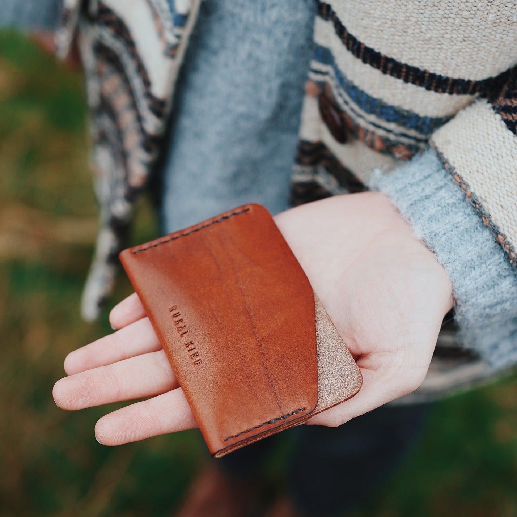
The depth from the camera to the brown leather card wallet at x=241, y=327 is 0.32 m.
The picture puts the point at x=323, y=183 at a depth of 0.37 m.
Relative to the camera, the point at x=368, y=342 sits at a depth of 0.32 m.
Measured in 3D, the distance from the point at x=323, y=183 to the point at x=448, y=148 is 0.07 m.
